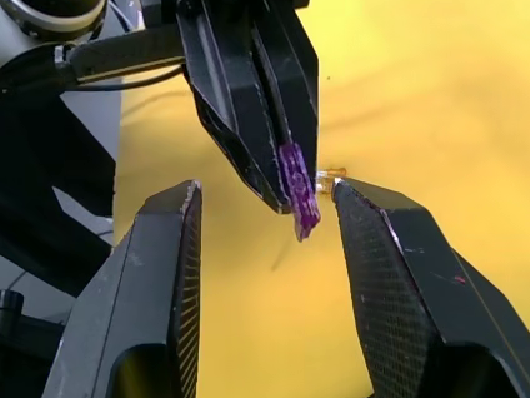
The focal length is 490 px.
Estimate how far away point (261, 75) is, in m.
0.127
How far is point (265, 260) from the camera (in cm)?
28.6
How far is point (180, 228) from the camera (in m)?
0.074
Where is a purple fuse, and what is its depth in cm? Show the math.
Pixel: (299, 190)
Edges: (287, 140), (311, 230)
Size in the image = √((311 − 287)² + (230 − 140)²) = 93 px
Physical size ≈ 2.1 cm
Depth = focal length × physical size ÷ size in the image = 490 × 2.1 ÷ 93 = 11.1 cm
